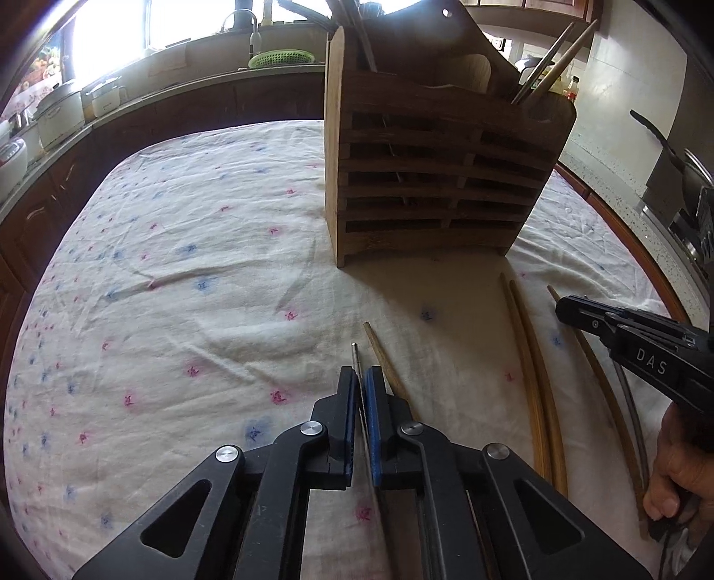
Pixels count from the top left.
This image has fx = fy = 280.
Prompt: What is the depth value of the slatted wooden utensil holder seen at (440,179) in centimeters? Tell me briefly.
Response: The slatted wooden utensil holder seen at (440,179) lies at roughly 14.4 cm from the camera.

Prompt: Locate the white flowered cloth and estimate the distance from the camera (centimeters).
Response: (179,268), 16.8 cm

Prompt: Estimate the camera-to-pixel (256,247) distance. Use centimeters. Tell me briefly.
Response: In this image, the depth of pixel (256,247) is roughly 18.6 cm.

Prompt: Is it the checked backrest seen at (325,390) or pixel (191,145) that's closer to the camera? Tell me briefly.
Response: The camera can't see the checked backrest from here.

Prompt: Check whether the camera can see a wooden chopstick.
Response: Yes

